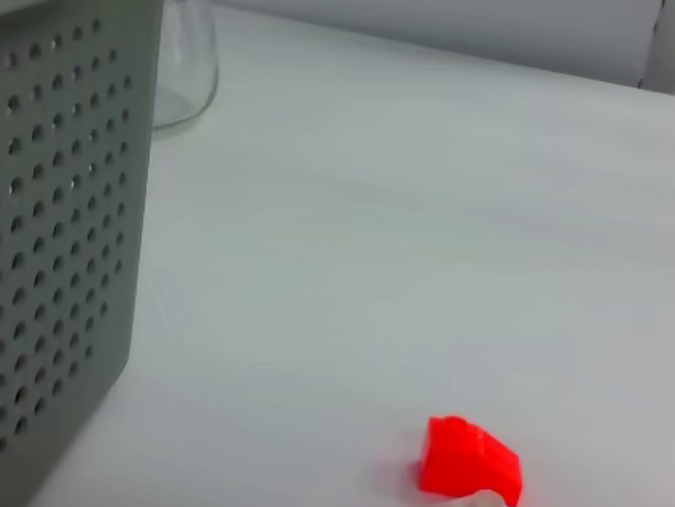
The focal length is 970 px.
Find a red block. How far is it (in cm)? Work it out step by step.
Position in the image: (465, 459)
Opposite edges: (423, 450), (519, 469)
Size in pixels = sqrt((519 - 423)^2 + (469 - 450)^2) = 98 px
Physical size: about 3.1 cm
Distance = focal length * physical size / size in pixels = 970 * 3.1 / 98 = 30.7 cm
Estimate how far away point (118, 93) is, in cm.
27.5
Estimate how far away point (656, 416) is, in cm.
36.5
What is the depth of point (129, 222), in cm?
30.9
